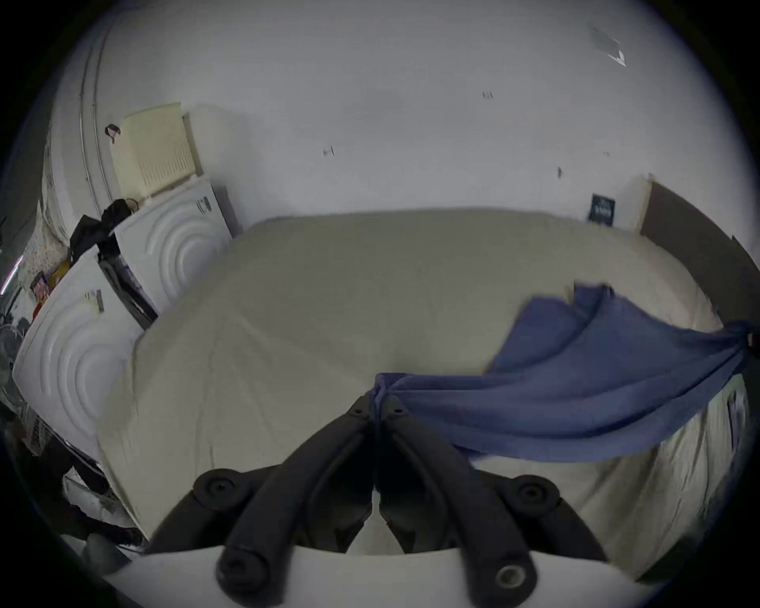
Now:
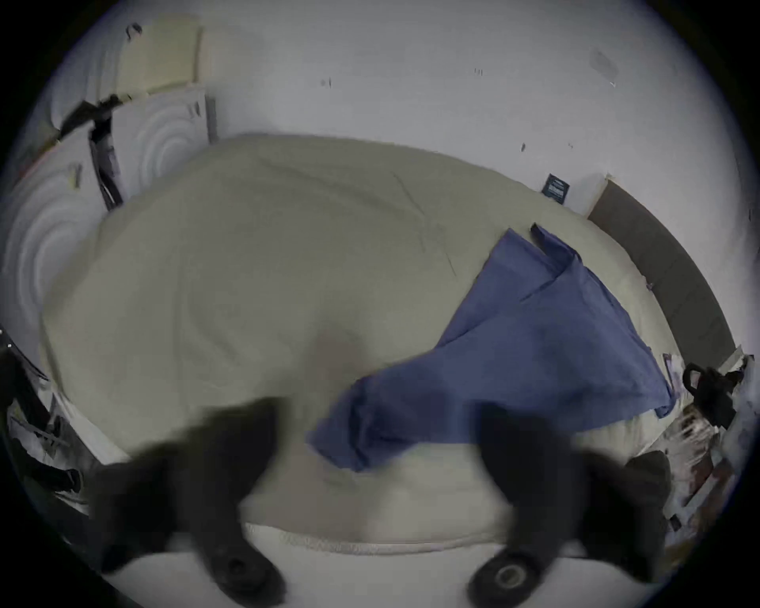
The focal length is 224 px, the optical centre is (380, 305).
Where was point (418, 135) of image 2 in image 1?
[443, 190]
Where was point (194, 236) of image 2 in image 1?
[213, 423]
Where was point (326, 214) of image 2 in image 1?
[331, 404]
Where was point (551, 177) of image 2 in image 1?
[595, 198]
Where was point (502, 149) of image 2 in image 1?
[537, 181]
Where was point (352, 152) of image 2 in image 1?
[369, 249]
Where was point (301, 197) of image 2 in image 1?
[306, 368]
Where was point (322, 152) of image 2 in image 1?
[335, 257]
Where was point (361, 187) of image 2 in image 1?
[373, 335]
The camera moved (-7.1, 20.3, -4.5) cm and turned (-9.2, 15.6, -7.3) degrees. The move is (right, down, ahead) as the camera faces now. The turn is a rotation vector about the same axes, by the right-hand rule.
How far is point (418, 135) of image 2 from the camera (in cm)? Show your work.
Match in image 1: (443, 190)
Lens distortion: too large to triangulate
Depth ≈ 82.1 cm
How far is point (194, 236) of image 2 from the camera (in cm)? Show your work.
Match in image 1: (213, 423)
Lens distortion: too large to triangulate
Depth ≈ 23.5 cm
